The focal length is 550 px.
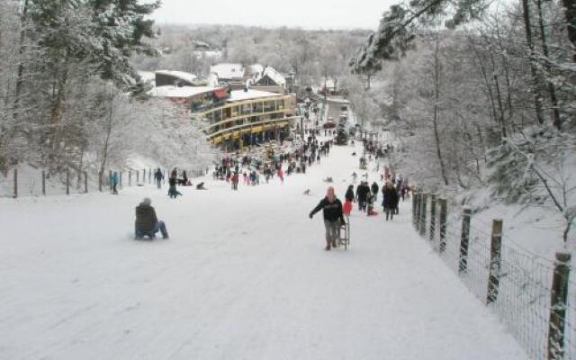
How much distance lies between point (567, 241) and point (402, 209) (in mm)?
16989

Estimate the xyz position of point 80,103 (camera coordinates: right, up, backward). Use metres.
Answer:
(-10.07, 3.74, -26.73)

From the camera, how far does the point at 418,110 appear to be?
3080 centimetres

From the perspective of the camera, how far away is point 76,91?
2678 cm

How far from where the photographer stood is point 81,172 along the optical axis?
2727 centimetres

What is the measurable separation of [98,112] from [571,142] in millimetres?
24193

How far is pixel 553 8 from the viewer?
15719 mm

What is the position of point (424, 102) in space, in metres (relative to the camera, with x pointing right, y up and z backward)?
(7.04, 4.02, -28.44)

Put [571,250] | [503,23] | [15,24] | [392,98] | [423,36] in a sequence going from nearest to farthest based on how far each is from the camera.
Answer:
1. [571,250]
2. [423,36]
3. [503,23]
4. [15,24]
5. [392,98]

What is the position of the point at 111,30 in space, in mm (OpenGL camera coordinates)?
(-8566, 7258, -26672)

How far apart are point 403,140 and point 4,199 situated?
86.9 ft

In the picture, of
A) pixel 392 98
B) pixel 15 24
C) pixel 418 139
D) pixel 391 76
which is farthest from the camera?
pixel 391 76

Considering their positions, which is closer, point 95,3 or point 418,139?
point 95,3

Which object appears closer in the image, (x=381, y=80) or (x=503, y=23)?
(x=503, y=23)

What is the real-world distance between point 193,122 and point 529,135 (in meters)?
53.4

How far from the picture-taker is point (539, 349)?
19.7 feet

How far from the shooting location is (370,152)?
3014 inches

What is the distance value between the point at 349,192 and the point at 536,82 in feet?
29.3

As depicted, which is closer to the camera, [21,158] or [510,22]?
[510,22]

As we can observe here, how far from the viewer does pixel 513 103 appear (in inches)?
700

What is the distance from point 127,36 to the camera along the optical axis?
27672mm

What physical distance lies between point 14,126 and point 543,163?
1867 cm

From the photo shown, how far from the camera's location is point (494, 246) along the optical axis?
299 inches
